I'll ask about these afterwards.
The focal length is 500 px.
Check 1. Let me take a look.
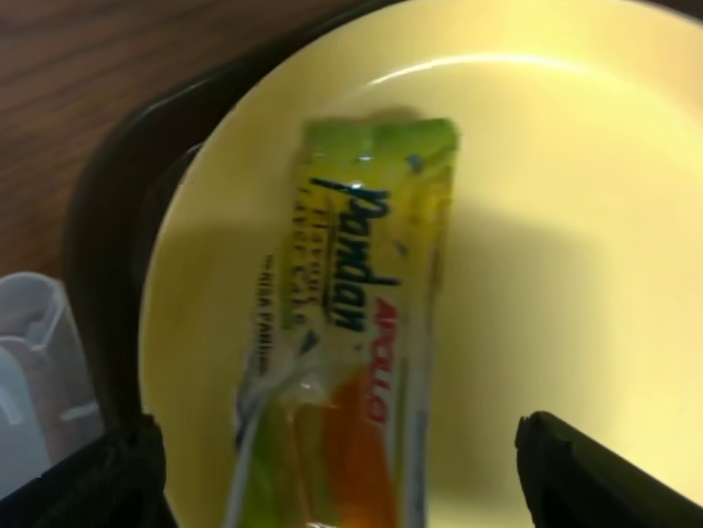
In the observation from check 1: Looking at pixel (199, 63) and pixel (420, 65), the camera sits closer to pixel (420, 65).
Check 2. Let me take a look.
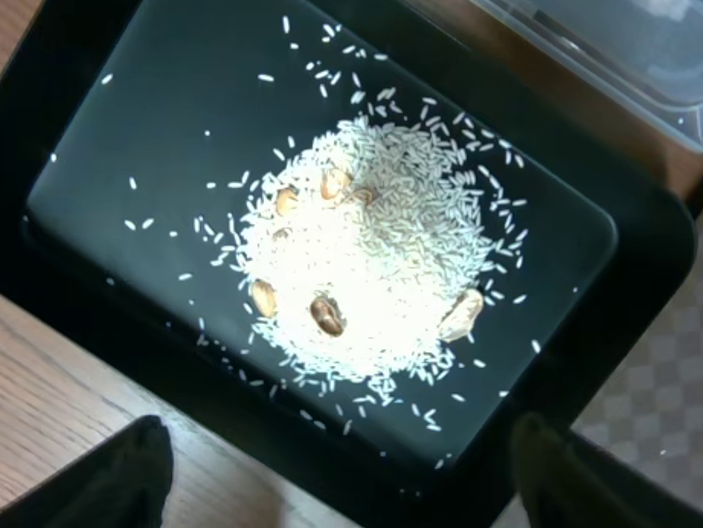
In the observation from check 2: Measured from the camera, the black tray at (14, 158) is 214 mm away.
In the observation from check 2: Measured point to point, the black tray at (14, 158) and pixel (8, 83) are 37 mm apart.
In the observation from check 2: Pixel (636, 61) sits 222 mm from the camera.
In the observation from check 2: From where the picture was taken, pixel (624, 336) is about 211 mm away.
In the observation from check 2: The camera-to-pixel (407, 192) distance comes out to 230 mm.
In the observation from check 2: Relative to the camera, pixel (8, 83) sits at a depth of 190 mm.
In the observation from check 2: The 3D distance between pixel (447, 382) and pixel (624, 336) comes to 81 mm.
